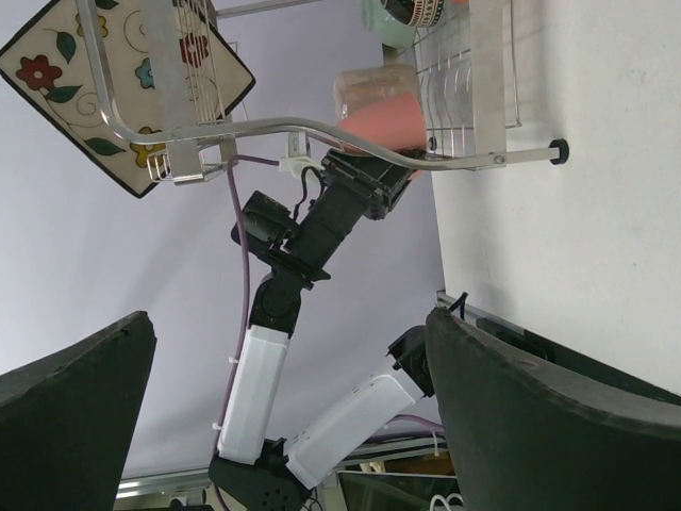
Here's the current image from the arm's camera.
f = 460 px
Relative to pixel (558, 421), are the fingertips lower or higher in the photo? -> higher
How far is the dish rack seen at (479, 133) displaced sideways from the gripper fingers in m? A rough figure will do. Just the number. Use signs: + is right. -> 0.17
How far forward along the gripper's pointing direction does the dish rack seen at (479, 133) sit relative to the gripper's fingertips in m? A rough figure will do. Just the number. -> 0.28
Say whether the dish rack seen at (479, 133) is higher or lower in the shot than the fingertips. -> higher
